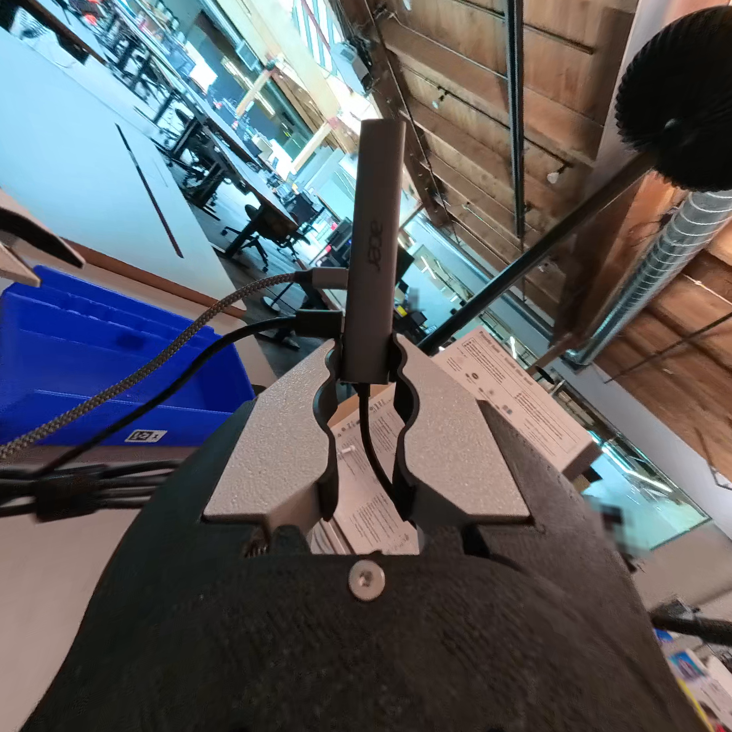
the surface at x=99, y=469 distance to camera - 0.235 meters
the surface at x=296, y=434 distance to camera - 0.081 meters
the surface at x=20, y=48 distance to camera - 1.031 meters
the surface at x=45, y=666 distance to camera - 0.252 meters
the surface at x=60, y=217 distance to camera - 0.602 meters
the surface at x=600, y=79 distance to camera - 2.559 meters
